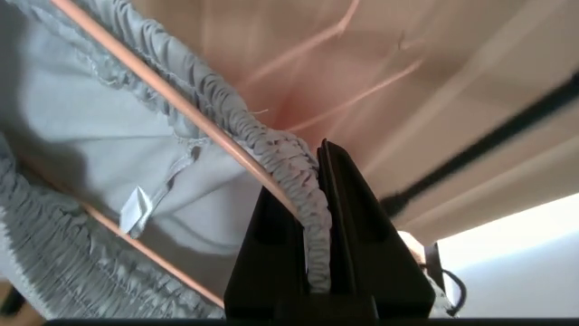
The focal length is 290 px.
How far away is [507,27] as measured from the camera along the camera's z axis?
474 mm

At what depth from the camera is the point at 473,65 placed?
0.546 m
